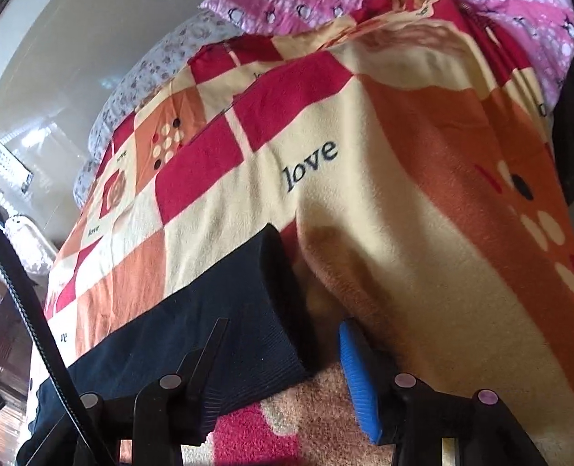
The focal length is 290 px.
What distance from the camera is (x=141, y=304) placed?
269mm

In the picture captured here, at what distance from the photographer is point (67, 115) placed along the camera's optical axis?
107.8 cm

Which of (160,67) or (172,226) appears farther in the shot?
(160,67)

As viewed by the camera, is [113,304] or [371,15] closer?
[113,304]

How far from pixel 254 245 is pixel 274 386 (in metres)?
0.083

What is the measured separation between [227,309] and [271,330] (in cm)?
3.7

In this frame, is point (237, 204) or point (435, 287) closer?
point (435, 287)

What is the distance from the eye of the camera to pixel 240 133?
0.272 meters

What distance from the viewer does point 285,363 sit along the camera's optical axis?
0.378 feet

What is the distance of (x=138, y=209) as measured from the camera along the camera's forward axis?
0.334 metres

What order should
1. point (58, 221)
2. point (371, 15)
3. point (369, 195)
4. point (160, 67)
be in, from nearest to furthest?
point (369, 195), point (371, 15), point (160, 67), point (58, 221)

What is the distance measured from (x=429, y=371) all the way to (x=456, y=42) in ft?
1.240

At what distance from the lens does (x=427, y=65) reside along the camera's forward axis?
24.3 centimetres

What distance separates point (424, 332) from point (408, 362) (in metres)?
0.013

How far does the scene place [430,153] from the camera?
16.1 cm

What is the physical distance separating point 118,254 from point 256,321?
0.940 ft

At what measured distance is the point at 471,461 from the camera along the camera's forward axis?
0.136 ft

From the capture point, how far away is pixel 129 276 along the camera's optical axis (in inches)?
12.04

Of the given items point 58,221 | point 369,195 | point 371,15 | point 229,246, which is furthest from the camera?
point 58,221

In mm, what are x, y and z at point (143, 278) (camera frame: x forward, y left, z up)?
(289, 162, -49)

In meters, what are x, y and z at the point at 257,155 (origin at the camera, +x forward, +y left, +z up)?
(0.257, 0.027, 0.073)

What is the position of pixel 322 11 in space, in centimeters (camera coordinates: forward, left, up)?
(69.4, -11.2, 70.2)

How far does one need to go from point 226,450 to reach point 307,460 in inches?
1.88
